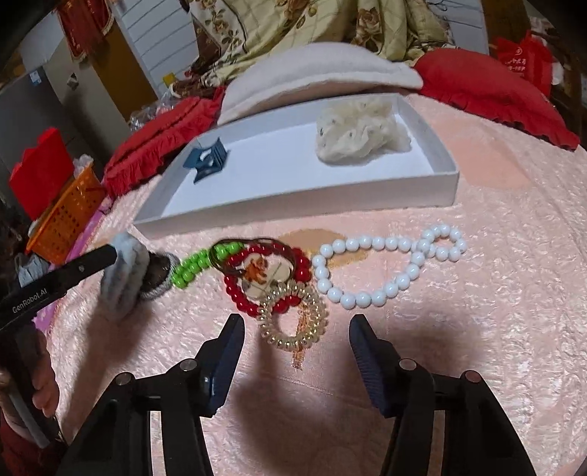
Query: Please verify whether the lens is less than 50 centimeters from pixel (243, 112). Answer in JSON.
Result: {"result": true}
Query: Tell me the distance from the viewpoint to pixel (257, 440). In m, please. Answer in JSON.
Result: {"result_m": 0.092}
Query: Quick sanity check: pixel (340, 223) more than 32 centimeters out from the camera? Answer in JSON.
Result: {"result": false}
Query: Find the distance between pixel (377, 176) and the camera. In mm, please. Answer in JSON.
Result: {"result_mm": 201}
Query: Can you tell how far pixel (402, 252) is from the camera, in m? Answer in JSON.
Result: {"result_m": 0.146}
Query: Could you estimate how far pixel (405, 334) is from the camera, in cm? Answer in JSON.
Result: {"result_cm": 11.1}
